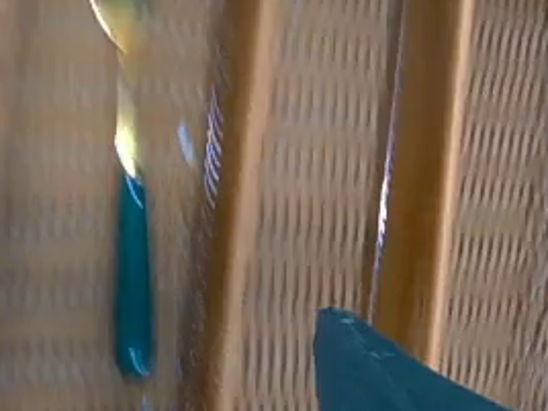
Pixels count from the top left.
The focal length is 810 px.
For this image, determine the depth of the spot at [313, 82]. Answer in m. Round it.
0.35 m
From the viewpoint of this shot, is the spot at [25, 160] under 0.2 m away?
no
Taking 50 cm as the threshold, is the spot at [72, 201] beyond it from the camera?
no
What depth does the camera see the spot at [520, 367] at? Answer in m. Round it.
0.40 m
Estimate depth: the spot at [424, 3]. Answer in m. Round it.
0.35 m
